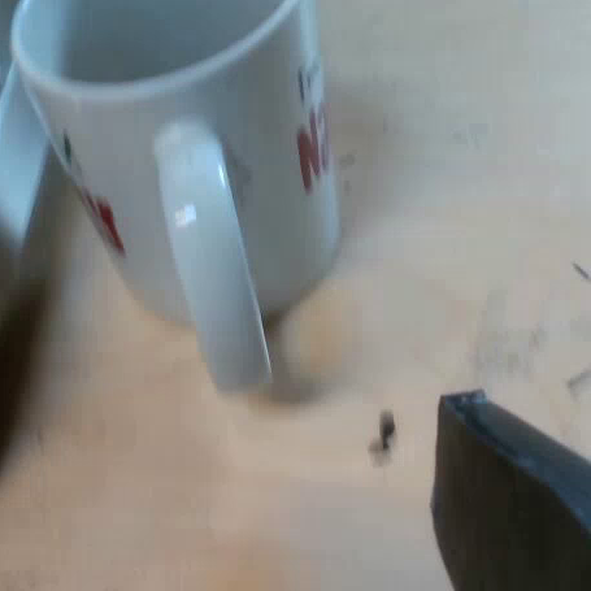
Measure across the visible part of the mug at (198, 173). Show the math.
Real size ≈ 7.5 cm
Opposite edges: (80, 188), (330, 157)
Apparent size = √((330 - 80)² + (188 - 157)²) = 252 px
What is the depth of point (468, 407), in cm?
10.4
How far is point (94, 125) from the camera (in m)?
0.200
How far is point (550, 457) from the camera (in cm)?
8.7
